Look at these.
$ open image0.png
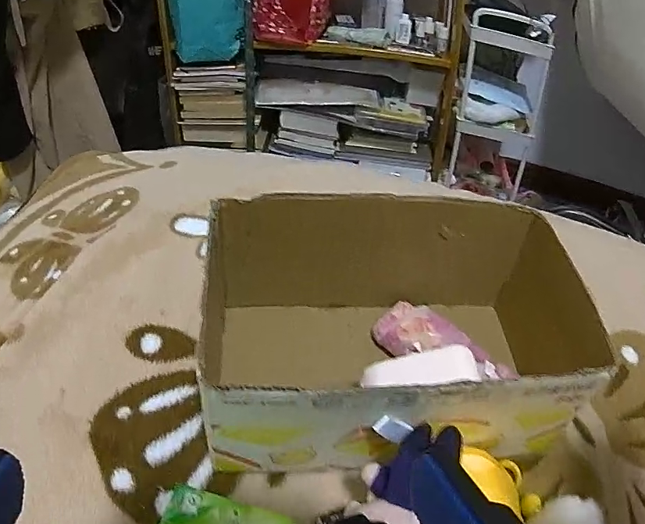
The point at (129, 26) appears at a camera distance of 41.6 inches.
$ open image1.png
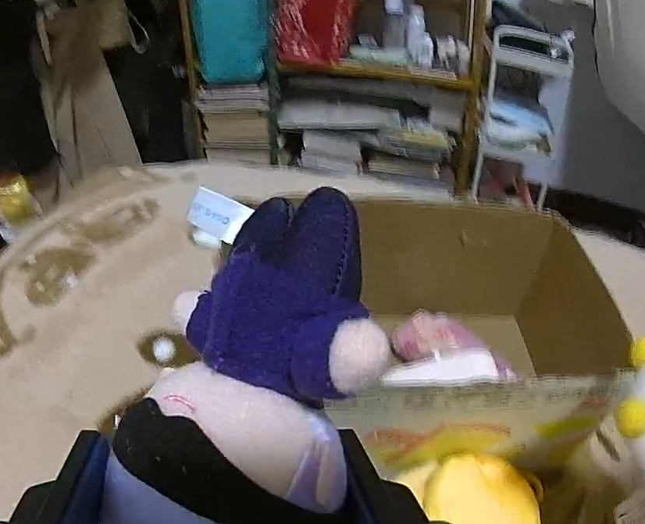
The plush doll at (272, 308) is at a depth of 3.8 inches.
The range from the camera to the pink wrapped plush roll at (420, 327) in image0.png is 13.9 inches.
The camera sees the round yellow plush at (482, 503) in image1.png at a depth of 8.8 inches.
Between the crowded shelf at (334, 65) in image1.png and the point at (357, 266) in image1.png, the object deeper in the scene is the crowded shelf at (334, 65) in image1.png.
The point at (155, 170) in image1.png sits 24.5 inches from the camera.
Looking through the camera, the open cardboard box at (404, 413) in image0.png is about 9.4 inches away.
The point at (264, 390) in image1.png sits 3.7 inches from the camera.
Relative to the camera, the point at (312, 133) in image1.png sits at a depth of 46.4 inches.
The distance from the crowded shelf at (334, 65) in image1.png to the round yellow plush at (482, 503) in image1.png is 39.9 inches.
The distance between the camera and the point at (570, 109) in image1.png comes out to 49.3 inches.
